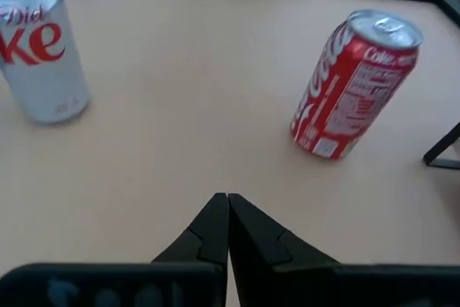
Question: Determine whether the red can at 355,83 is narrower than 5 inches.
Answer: yes

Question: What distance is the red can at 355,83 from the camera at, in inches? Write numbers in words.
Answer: eight inches

